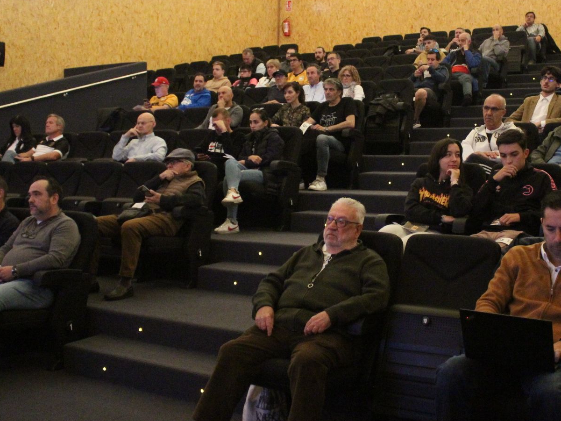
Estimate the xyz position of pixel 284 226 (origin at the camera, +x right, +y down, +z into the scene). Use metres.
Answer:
(0.03, 0.11, 4.59)

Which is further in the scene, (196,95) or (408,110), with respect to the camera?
(196,95)

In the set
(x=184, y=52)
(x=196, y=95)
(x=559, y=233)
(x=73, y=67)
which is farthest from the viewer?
(x=184, y=52)

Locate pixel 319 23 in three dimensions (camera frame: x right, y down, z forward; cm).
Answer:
(73, -346, 1254)

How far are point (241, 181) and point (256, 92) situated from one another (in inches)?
110

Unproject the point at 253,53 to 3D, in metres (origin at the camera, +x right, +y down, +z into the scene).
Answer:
(-0.38, -2.24, 9.78)

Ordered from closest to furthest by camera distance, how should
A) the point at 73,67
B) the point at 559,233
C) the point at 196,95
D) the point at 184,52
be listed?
the point at 559,233 < the point at 196,95 < the point at 73,67 < the point at 184,52

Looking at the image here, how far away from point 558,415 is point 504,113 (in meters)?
2.68

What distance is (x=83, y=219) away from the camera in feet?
11.9

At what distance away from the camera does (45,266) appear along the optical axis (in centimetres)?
341

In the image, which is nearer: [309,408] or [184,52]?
[309,408]

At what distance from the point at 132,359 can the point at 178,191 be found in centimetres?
125

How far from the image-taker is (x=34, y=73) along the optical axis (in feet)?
26.9

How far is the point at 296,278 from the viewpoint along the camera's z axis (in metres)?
2.73

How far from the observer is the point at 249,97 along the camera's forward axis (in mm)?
7192

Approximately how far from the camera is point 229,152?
16.7 feet

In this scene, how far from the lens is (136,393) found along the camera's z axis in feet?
10.3

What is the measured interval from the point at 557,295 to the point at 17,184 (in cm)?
433

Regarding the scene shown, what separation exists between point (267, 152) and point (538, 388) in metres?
3.16

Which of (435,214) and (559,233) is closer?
(559,233)

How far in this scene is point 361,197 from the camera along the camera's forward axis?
181 inches

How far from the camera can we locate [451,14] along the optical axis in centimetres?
1118

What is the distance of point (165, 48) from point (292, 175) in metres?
6.29
